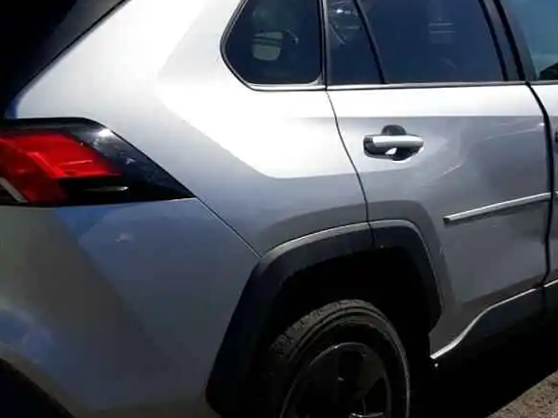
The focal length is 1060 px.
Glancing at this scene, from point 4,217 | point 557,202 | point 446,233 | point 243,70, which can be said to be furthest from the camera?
point 557,202

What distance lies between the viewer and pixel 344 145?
303 cm

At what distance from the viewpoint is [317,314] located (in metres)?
2.94

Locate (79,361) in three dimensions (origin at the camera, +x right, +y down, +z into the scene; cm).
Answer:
(-46, 35, 242)

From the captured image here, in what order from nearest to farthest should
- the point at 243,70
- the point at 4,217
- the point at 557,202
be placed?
the point at 4,217, the point at 243,70, the point at 557,202

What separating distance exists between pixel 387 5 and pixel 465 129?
0.48 m

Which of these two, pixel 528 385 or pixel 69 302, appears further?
pixel 528 385

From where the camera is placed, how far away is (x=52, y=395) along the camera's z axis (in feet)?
7.90

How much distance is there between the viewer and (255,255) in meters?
2.71

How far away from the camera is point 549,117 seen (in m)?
4.01

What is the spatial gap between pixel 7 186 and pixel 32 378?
0.44m

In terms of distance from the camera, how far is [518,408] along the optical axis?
14.2ft

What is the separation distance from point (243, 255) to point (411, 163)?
80 centimetres

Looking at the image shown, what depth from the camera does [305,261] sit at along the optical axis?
9.30 ft

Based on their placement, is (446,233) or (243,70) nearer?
(243,70)

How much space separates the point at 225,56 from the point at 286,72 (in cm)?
26

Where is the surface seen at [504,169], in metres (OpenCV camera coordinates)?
(0.77, -0.14, 3.69)

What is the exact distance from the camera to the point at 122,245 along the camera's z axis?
2445 millimetres

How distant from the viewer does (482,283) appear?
12.0 feet

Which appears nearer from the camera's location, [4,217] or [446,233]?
[4,217]

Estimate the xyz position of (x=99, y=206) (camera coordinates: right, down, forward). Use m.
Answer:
(-0.41, -0.01, 2.43)

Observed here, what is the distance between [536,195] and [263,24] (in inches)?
56.2

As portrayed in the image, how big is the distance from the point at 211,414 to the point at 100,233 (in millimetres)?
582
